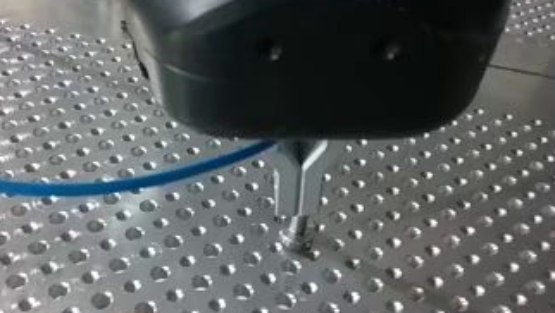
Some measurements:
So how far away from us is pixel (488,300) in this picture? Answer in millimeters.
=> 253 mm
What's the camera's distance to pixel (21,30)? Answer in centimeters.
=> 39.4 cm
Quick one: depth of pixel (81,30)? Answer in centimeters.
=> 40.4 cm
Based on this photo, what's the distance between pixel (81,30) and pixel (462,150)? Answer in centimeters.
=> 29.2 cm
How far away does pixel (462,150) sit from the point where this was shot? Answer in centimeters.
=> 34.2 cm
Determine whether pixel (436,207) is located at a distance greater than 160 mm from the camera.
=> yes
